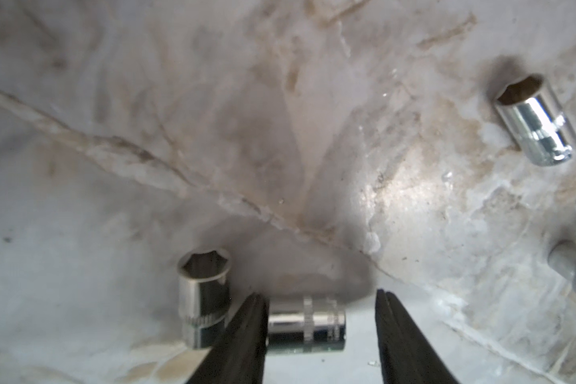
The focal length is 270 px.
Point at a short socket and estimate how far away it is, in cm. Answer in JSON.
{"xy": [203, 265], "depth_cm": 8.1}
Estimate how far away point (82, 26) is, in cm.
6.7
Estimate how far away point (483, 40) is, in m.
0.080
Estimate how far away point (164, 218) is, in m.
0.084
